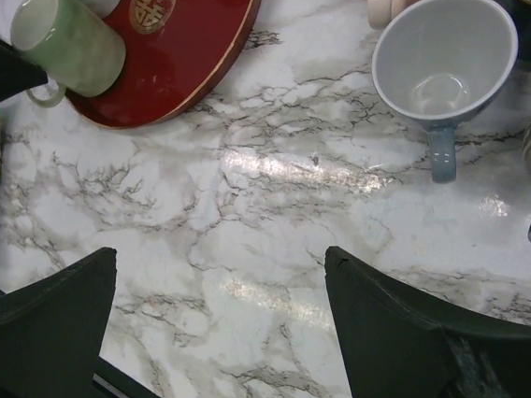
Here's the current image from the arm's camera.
Query: A shout from the camera bounces off each object. Which of the small white-and-blue mug at x=444, y=56 or the green mug at x=58, y=33 sends its echo back quicker?
Result: the small white-and-blue mug
Query: In a 180-degree rotated copy of this photo, is the gripper to the left of the small white-and-blue mug at x=444, y=56?
Result: no
Query: Which of the green mug at x=58, y=33 or the small white-and-blue mug at x=444, y=56 would a ball rolled straight from the camera at constant speed hit first, if aimed at each in turn?
Result: the small white-and-blue mug
Query: To slide the small white-and-blue mug at x=444, y=56 until it touches the green mug at x=58, y=33, which way, right or left, must the small white-and-blue mug at x=444, y=56 be pushed as seen in the image?
Result: left
